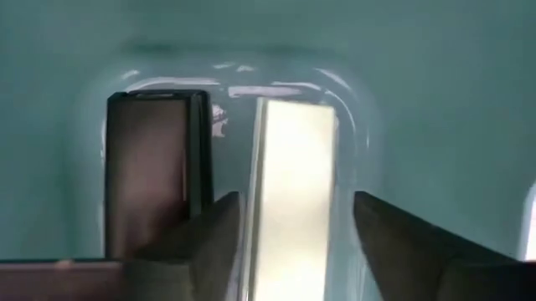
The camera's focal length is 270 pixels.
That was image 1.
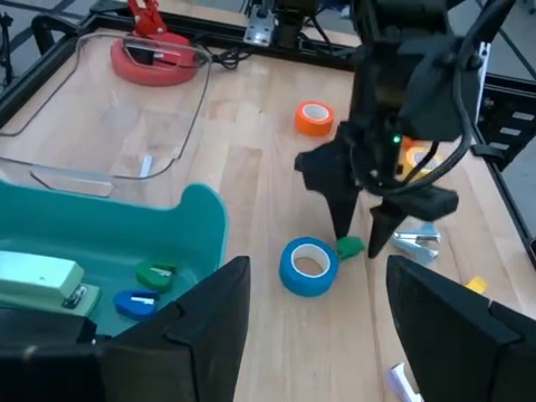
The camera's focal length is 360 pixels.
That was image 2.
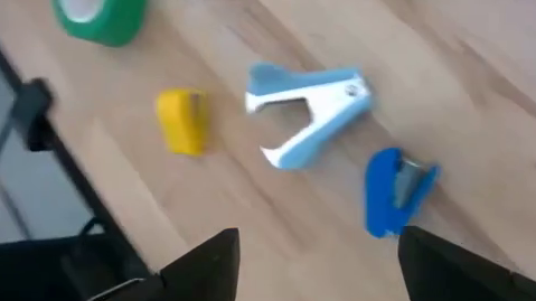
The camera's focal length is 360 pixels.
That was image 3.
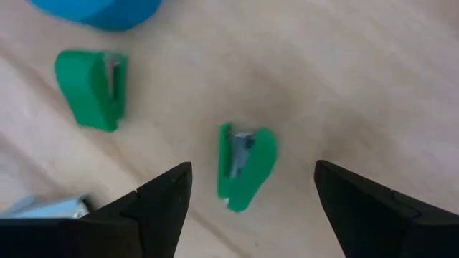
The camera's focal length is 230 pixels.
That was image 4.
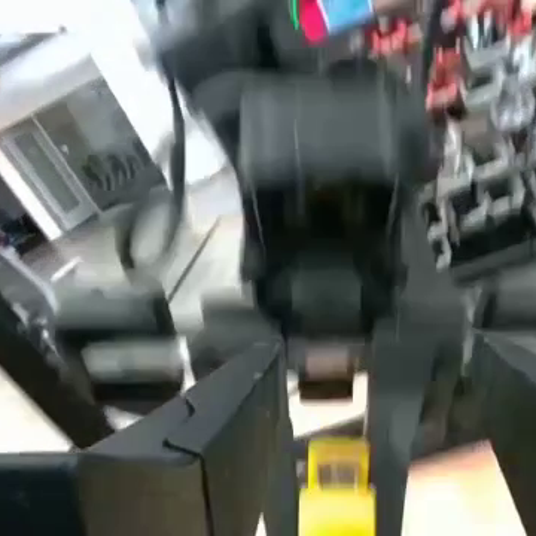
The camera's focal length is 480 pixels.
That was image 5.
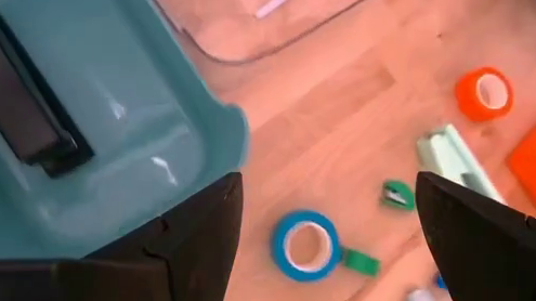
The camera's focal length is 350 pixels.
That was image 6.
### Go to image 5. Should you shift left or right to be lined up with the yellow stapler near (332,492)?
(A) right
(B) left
(B)

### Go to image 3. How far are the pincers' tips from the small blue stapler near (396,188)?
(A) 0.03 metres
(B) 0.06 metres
(B)

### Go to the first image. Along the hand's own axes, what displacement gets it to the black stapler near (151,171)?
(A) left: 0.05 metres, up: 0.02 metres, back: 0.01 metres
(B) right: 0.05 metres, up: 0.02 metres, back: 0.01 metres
(A)

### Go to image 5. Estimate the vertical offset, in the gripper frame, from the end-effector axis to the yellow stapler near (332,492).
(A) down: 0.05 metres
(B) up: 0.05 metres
(A)

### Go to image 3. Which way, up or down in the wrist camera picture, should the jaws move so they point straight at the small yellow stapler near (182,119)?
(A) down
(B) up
(B)

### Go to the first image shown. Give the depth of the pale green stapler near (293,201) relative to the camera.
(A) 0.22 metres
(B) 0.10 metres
(B)

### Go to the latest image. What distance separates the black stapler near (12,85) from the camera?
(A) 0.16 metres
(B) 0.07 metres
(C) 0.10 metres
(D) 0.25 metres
(D)

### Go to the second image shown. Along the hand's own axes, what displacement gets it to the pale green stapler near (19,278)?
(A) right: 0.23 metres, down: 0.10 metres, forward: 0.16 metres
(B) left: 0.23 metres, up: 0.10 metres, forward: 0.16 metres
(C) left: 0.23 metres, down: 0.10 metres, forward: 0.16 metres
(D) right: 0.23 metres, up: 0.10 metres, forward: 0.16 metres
(C)

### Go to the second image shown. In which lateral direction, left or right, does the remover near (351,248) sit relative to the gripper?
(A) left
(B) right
(B)

